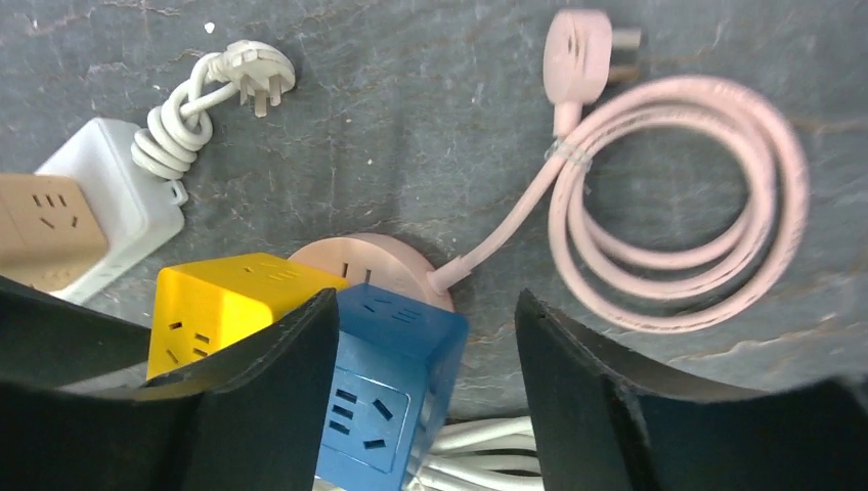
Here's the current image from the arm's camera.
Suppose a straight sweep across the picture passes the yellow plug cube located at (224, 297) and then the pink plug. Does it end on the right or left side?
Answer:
right
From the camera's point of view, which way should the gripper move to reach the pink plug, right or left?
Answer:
right
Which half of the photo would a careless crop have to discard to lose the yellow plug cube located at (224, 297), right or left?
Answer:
left
